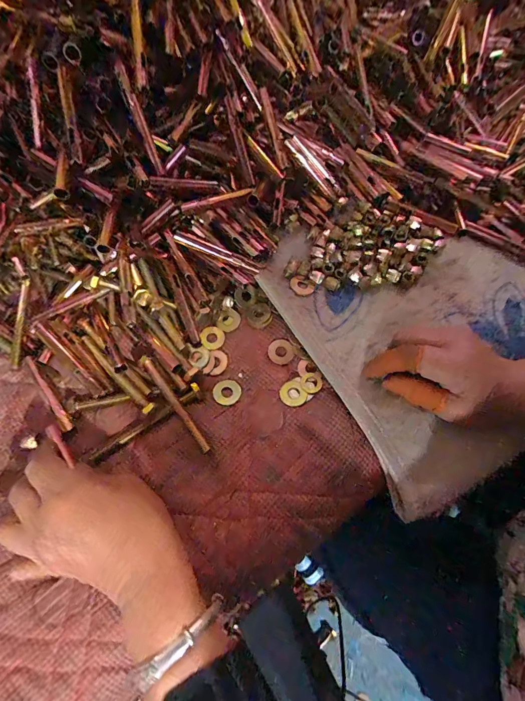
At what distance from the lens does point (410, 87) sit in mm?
400

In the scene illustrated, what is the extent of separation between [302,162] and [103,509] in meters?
0.362

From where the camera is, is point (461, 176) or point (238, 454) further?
point (461, 176)

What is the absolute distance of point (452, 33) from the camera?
1.256ft

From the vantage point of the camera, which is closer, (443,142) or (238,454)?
(238,454)

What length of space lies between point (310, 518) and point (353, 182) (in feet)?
1.117

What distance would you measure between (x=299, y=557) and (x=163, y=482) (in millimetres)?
123

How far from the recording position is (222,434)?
0.301 meters

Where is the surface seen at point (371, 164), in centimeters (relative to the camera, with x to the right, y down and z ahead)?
(12.3, -20.9, 39.7)

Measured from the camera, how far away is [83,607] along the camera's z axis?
0.821 ft

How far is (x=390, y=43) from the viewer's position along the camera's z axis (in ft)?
1.264

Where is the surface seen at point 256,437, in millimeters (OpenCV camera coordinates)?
(-5, 74, 300)

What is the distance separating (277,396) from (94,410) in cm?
16.4

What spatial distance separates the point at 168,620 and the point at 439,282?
13.84 inches

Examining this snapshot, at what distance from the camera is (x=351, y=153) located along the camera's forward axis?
39.6cm

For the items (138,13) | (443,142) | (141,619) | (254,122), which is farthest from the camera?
(443,142)

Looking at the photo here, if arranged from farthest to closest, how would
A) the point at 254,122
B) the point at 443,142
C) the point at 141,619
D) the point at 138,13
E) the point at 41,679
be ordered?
1. the point at 443,142
2. the point at 254,122
3. the point at 138,13
4. the point at 41,679
5. the point at 141,619

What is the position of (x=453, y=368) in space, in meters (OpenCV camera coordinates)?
(0.145, 0.013, 0.268)

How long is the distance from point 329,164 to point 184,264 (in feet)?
0.652

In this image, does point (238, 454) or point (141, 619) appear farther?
point (238, 454)

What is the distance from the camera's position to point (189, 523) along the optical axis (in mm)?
273

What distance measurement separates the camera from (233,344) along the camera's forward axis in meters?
0.341

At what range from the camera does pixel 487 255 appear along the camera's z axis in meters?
0.367
